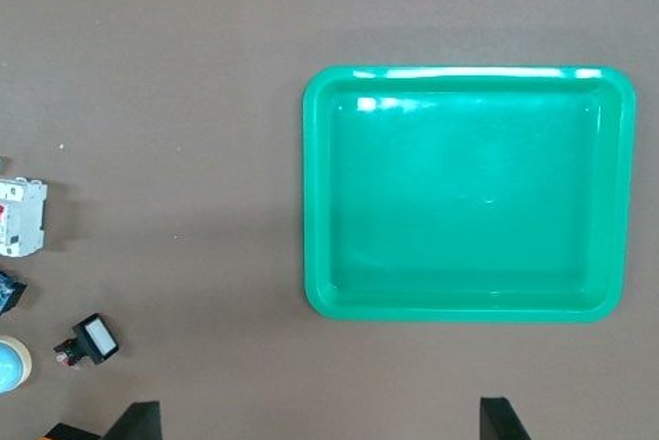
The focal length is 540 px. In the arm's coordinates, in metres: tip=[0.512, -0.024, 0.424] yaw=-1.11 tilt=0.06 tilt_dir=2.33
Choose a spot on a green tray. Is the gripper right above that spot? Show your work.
Green tray: at (467, 189)
Going straight down, the gripper lands at: (365, 214)
Gap right in the image ≈ 0.108 m
Gap up in the image ≈ 0.027 m
Image right, in the arm's axes = (cos(yaw), sin(yaw)) = (cos(-1.11), sin(-1.11)) = (0.445, -0.896)
Image up, in the arm's axes = (-sin(yaw), cos(yaw)) = (0.896, 0.445)
Move = gap right × image right + gap up × image up = 0.108 × (0.445, -0.896) + 0.027 × (0.896, 0.445) = (0.072, -0.085) m
Target = tip + move = (0.512, -0.024) + (0.072, -0.085) = (0.584, -0.109) m
Distance to move = √(0.072² + (-0.085)²) = 0.111 m
Lined up (within 0.02 m)? 0.111 ≥ 0.02, so no
